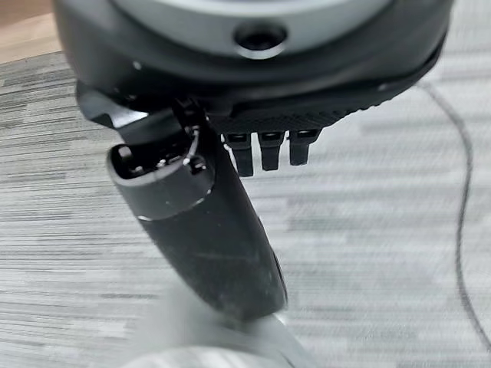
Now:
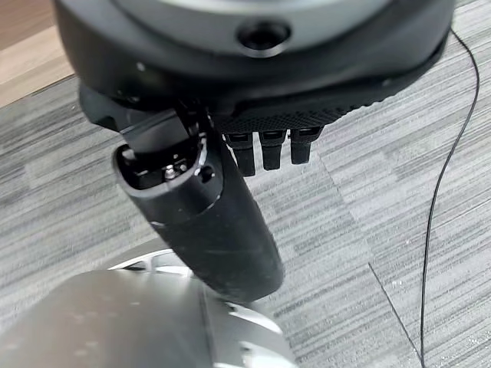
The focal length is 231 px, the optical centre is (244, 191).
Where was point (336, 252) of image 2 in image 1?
hidden
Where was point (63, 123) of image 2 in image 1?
[68, 85]
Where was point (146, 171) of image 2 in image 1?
on the gripper
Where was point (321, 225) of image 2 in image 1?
hidden
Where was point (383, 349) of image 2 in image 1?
out of view
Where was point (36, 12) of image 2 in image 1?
out of view
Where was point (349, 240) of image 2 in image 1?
hidden
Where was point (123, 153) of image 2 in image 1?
on the gripper
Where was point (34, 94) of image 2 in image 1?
[59, 55]
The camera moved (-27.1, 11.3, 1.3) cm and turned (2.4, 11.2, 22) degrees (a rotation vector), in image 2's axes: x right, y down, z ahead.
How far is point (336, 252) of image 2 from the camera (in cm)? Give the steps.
Match in image 1: hidden, so can't triangulate
Depth: about 44.3 cm
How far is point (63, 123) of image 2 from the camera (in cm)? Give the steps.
Match in image 1: (68, 85)
Lens distortion: small
Corrected for the turn = (68, 85) rotated by (-2.4, -11.2, -22) degrees = (-47, 172)
Parallax in x = -47 - 63 = -110 px
Pixels from centre = -47 - 244 = -291 px
Depth = (focal length * move right - pixels from centre * move ahead) / parallax = (231 * (-27.1) - (-291) * 1.3) / (-110) = (-6260.1 - (-378.3)) / (-110) = -5881.8 / (-110) = 53.5 cm
